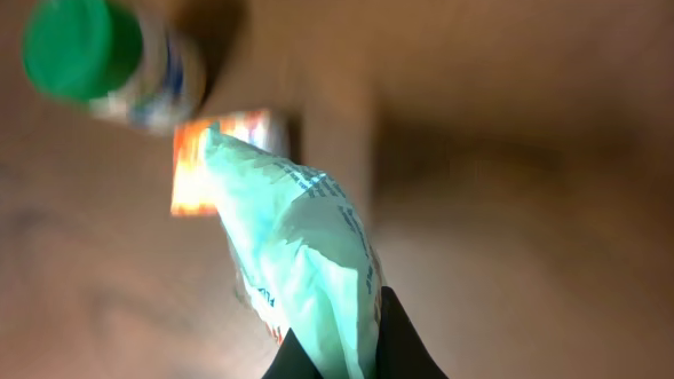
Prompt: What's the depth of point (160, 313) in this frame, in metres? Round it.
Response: 0.27 metres

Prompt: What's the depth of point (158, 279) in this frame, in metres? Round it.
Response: 0.27 metres

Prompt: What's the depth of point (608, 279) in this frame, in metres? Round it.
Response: 0.19 metres

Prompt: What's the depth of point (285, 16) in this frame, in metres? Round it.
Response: 0.27 metres

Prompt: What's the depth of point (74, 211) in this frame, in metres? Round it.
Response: 0.31 metres

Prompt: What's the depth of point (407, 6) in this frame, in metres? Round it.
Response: 0.24 metres

